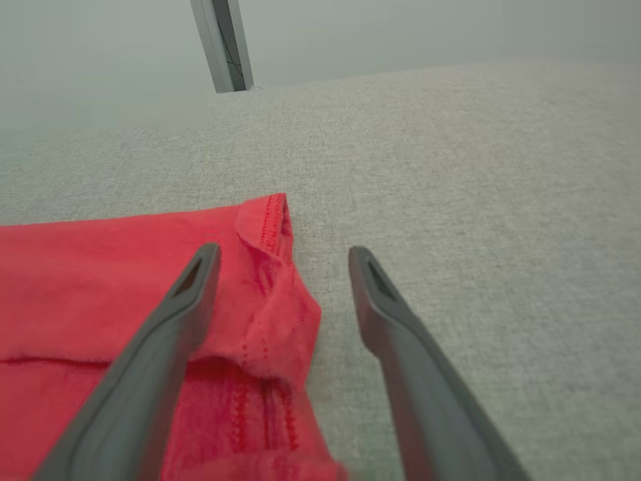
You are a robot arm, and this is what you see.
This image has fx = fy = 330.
**What distance is pixel x=127, y=433 from the camera at in inches? No need to be exact. Tell me briefly.**
Somewhere near 2 inches.

**How far away from the viewer does pixel x=6, y=173 sit in inches? No need to be exact. Tell me briefly.**
That's 9 inches.

**Check: pixel x=581, y=327 nearer than 2.7 inches to camera? Return a boolean.**
False

**Guess how far pixel x=431, y=310 is from the lens. Answer in inches. No need to be exact. Tell me briefly.**
Looks like 5 inches.

**Give the depth of pixel x=473, y=305 relative to the camera. Answer in inches. No need to be exact. Tell me briefly.**
Close to 5 inches.

**Which sits in front relative to the camera, pixel x=325, y=113 or pixel x=536, y=355? Tell me briefly.**
Pixel x=536, y=355 is nearer the lens.

**I want to know how far pixel x=581, y=327 is from pixel x=325, y=113. Answer in inches. No need to be exact. Tell me briefly.**
8 inches or so.

